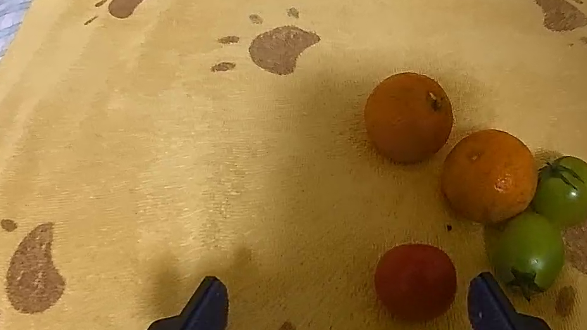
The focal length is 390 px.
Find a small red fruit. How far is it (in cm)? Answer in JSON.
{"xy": [416, 277], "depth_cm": 11.7}
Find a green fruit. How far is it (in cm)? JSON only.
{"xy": [526, 254], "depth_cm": 12.4}
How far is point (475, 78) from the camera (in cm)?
19.1
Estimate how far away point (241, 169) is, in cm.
16.0
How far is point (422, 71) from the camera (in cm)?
19.4
